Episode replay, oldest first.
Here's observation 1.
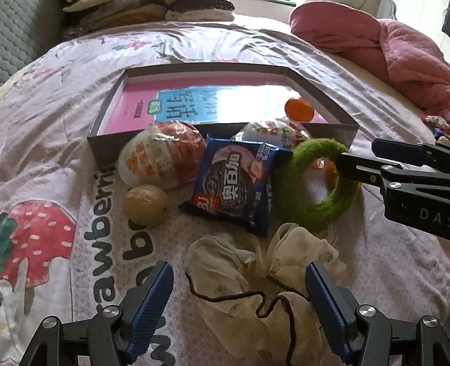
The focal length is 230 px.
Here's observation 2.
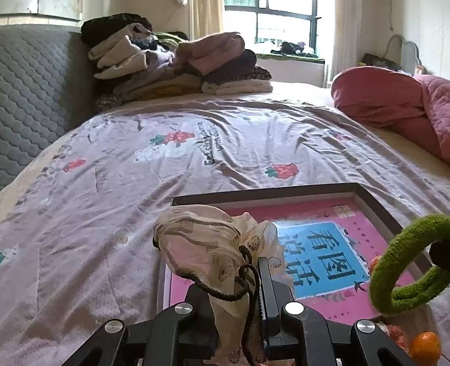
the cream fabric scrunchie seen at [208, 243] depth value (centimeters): 10
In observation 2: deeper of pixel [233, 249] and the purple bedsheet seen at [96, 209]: purple bedsheet seen at [96, 209]
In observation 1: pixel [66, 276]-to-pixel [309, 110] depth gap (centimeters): 14
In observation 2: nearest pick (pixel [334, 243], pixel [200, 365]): pixel [200, 365]
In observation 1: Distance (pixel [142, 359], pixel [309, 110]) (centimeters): 30
